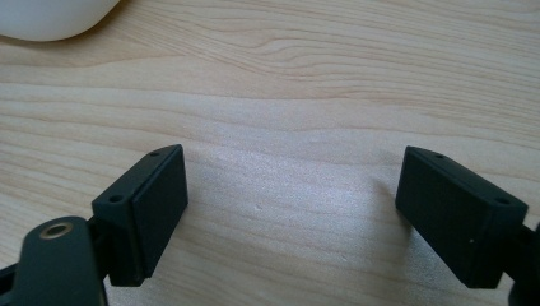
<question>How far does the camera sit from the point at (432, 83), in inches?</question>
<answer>5.1 in</answer>
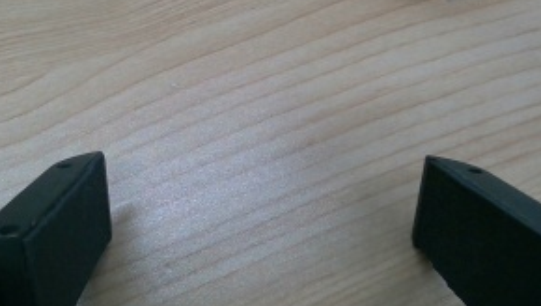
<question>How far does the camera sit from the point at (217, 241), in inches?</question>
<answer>4.2 in</answer>
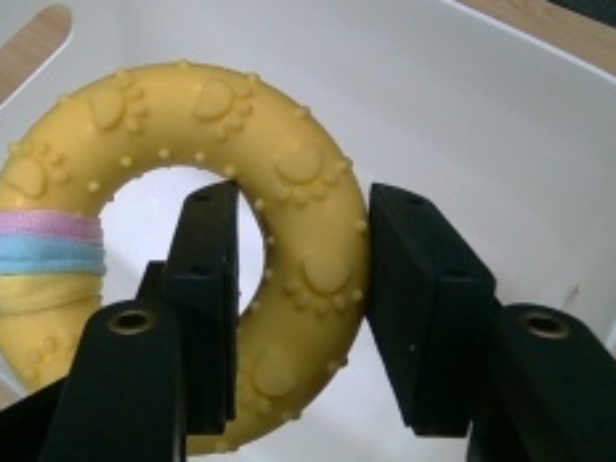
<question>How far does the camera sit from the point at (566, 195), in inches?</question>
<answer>9.2 in</answer>
